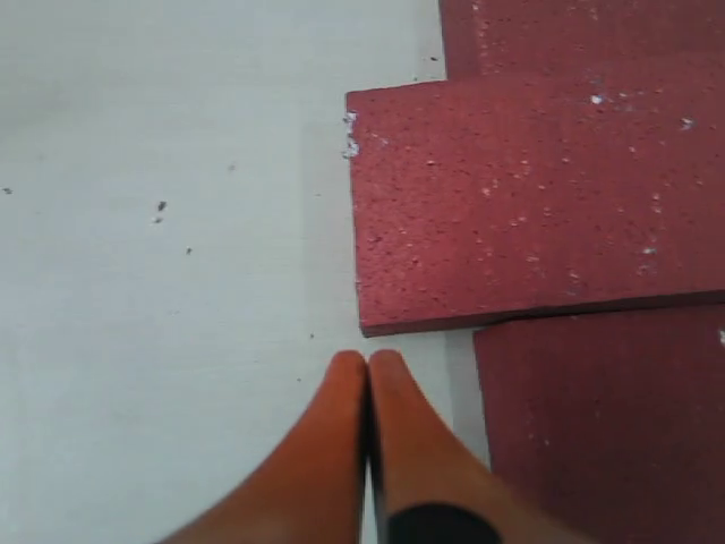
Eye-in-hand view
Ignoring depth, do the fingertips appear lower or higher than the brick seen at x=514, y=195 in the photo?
Lower.
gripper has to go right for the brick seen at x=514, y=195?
Yes.
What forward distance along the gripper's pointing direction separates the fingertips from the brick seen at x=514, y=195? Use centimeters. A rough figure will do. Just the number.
17
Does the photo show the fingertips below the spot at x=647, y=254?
Yes.
